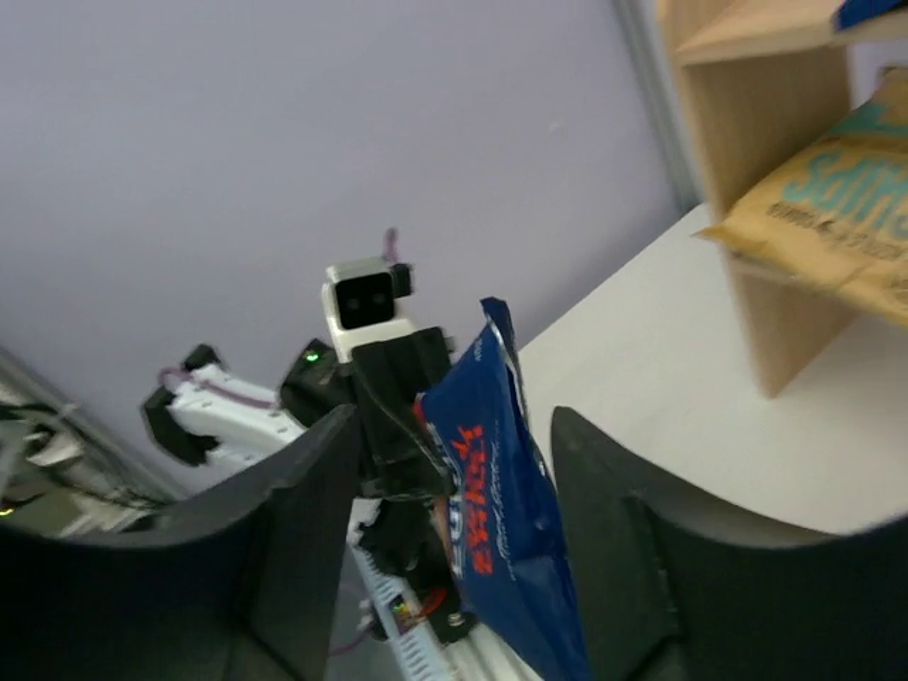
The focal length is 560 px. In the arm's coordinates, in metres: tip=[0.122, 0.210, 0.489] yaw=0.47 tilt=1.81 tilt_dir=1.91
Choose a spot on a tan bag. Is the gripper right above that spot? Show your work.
Tan bag: pixel (827, 219)
Going straight down, the gripper lands at: (539, 534)
Error right in the picture ≈ 0.227 m
Error up in the picture ≈ 0.306 m
Picture right, in the arm's axes = (cos(yaw), sin(yaw)) = (cos(0.47), sin(0.47)) = (0.892, 0.453)
Picture up, in the arm's axes = (-sin(yaw), cos(yaw)) = (-0.453, 0.892)
Move = error right × picture right + error up × picture up = 0.227 × (0.892, 0.453) + 0.306 × (-0.453, 0.892) = (0.064, 0.376) m
New position = tip + move = (0.122, 0.210) + (0.064, 0.376) = (0.186, 0.586) m
Distance to move = √(0.064² + 0.376²) = 0.381 m
Lined up (within 0.02 m)? 0.381 ≥ 0.02, so no
